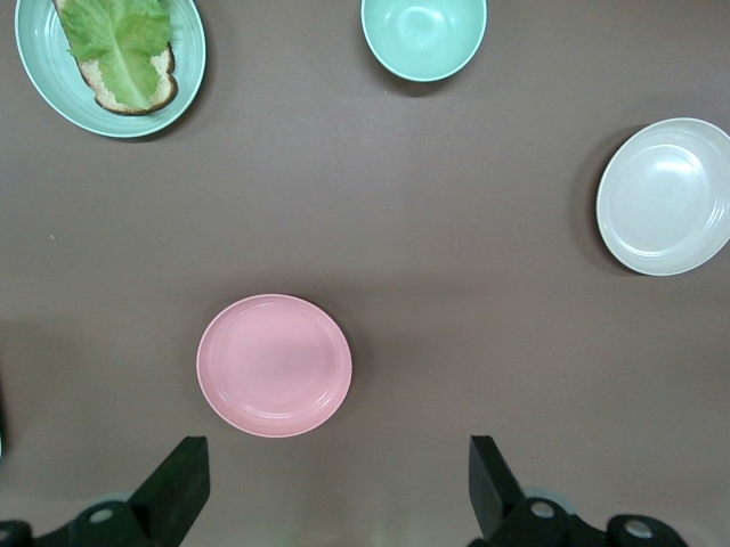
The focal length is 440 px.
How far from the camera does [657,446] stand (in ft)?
2.13

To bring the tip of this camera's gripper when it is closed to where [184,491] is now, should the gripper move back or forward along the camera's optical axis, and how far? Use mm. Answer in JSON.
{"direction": "back", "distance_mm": 34}

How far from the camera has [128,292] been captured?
562 millimetres

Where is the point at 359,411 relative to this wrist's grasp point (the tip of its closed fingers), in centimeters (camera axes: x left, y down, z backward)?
(0.2, 12.3, -44.9)

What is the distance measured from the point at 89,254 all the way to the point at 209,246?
0.15 m

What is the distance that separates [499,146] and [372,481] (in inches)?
19.40

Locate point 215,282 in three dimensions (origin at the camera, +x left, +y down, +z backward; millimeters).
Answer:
(197, 5, -566)

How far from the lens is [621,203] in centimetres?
56.3

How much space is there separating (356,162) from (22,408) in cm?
55.1

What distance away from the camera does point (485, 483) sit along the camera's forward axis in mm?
127

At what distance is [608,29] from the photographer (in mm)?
527

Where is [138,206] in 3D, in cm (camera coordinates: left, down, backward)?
(28.3, -8.8, -54.1)

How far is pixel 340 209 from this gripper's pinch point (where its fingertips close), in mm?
419

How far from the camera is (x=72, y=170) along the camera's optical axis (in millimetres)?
528

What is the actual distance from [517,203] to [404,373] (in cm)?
27.0

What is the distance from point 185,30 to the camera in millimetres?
497

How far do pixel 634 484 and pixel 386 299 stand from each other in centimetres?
48.2

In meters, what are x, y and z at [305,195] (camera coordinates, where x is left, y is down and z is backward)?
(0.079, -0.103, -0.550)

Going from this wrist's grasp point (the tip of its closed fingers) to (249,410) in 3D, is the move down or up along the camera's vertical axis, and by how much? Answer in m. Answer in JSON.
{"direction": "down", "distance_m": 0.117}

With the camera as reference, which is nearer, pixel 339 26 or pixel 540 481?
pixel 339 26

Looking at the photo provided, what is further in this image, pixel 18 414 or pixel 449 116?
pixel 18 414

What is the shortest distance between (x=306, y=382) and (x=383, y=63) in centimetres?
40.8

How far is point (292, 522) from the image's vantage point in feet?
2.11

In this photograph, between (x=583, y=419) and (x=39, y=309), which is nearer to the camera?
(x=39, y=309)

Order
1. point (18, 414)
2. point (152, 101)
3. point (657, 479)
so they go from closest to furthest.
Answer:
1. point (152, 101)
2. point (18, 414)
3. point (657, 479)

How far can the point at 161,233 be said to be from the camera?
1.802 ft

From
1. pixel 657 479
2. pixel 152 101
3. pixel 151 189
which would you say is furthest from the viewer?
pixel 657 479
